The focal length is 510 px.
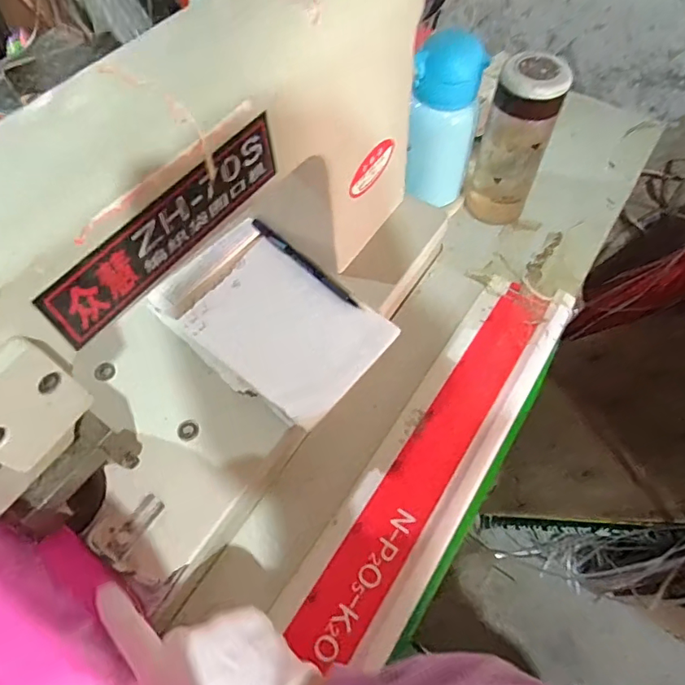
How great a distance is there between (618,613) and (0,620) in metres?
1.099

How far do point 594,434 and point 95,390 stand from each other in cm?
78.4

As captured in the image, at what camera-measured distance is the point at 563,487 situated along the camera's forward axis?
0.881 metres

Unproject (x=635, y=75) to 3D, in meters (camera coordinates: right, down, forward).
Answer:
(0.444, -0.405, 0.771)

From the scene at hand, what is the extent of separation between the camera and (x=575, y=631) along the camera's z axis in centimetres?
101.1

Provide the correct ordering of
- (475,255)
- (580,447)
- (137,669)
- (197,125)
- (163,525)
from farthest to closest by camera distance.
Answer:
(580,447) > (475,255) > (163,525) > (137,669) > (197,125)

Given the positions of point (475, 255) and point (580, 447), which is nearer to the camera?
point (475, 255)

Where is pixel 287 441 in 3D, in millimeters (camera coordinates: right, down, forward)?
(-45, 81, 417)

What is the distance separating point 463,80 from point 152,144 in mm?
358

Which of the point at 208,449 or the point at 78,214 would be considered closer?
the point at 78,214

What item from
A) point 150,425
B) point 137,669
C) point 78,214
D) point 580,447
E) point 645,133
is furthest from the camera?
point 580,447

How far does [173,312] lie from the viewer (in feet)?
1.525

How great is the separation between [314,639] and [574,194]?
0.552 metres

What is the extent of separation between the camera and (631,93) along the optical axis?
78.8 cm

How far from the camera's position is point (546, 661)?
102.1 centimetres

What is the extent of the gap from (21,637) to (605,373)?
1.005m

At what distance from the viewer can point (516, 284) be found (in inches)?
21.49

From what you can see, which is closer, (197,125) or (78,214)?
(78,214)

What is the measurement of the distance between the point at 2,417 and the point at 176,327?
0.761ft

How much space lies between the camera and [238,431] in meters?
0.417

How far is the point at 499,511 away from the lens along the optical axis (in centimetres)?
98.3

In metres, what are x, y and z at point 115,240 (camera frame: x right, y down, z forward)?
(-0.112, -0.050, 0.252)

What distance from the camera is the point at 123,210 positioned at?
0.247 metres
